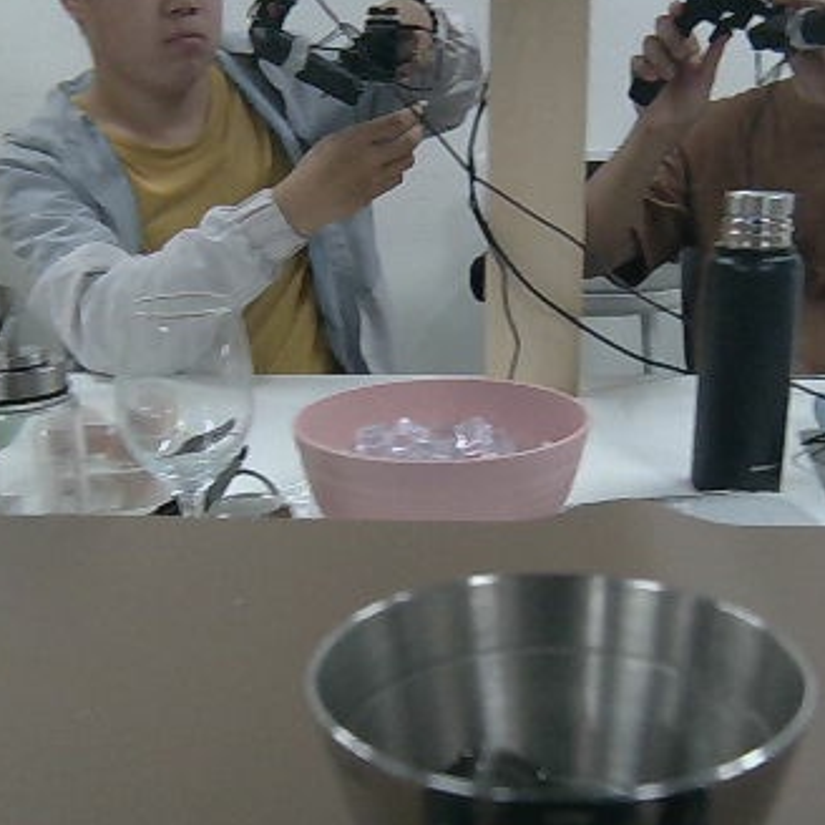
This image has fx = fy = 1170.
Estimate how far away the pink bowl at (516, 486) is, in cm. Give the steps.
Physical size ≈ 17.4 cm
Opposite edges: (298, 448), (582, 448)
Apparent size = 582 - 298 = 284 px
Depth = focal length · physical size / apparent size = 1170 · 17.4 / 284 = 71.7 cm
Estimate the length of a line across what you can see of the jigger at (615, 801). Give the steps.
Physical size ≈ 7.0 cm
Opposite edges: (348, 801), (770, 801)
Apparent size = 770 - 348 = 422 px
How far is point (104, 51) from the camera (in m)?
1.182
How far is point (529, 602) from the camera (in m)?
0.251
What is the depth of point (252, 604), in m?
0.488
